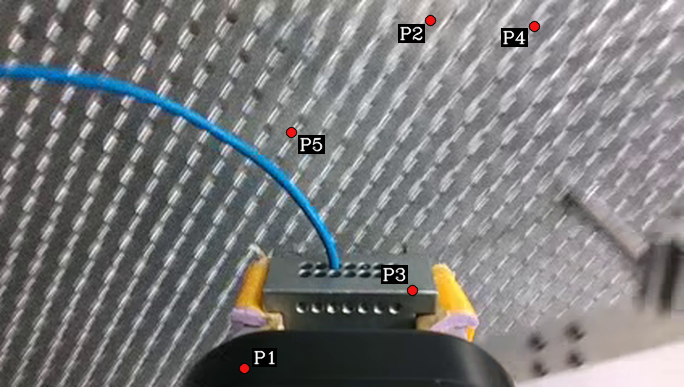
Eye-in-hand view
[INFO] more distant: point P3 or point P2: Point P2.
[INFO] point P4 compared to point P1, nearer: Point P1.
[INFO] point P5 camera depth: 27.9 centimeters.
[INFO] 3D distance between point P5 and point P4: 14.5 centimeters.
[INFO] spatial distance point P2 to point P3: 18.7 centimeters.
